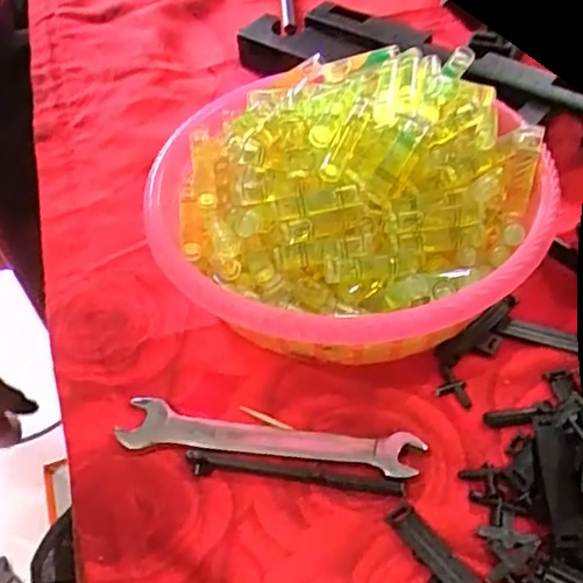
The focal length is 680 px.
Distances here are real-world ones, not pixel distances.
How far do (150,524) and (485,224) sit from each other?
180mm

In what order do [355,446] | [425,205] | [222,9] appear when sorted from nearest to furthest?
1. [355,446]
2. [425,205]
3. [222,9]

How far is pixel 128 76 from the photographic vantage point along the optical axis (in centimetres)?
43.1

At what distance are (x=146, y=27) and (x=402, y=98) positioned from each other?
0.25 metres

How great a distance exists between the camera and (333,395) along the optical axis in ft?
0.90

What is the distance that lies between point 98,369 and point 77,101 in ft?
0.68

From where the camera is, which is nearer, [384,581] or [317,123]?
[384,581]

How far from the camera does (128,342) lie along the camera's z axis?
296mm

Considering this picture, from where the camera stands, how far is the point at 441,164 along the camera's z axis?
0.29 metres

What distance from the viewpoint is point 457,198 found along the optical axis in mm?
293

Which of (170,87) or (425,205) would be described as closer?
(425,205)

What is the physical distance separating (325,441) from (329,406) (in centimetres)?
1.4

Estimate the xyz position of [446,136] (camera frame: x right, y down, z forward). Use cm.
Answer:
(6.7, -6.7, 29.6)

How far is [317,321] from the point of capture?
0.787ft

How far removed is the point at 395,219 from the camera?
0.944 ft

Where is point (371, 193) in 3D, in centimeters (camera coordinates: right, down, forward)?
(3.4, -4.2, 29.3)

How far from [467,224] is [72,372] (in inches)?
6.97

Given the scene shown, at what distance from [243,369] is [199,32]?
0.30 metres

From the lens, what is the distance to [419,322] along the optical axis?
0.786ft

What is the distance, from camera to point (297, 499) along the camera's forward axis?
0.829ft

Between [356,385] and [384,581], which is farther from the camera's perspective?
[356,385]

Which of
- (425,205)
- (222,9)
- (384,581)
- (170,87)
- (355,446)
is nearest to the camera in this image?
(384,581)

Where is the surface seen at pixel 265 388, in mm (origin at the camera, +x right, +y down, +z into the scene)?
(-10, 39, 280)
